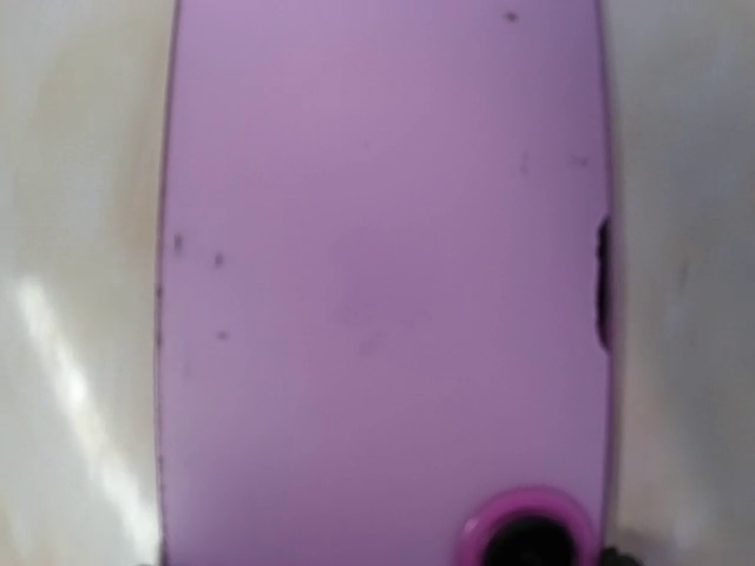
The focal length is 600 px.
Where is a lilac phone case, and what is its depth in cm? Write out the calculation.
Position in the image: (383, 386)
Opposite edges: (162, 282), (596, 282)
Apparent size = 596 - 162 = 434 px
Physical size ~ 7.1 cm
Depth = focal length * physical size / apparent size = 600 * 7.1 / 434 = 9.8 cm
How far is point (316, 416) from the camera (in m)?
0.094
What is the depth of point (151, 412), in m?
0.093
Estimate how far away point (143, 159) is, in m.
0.093
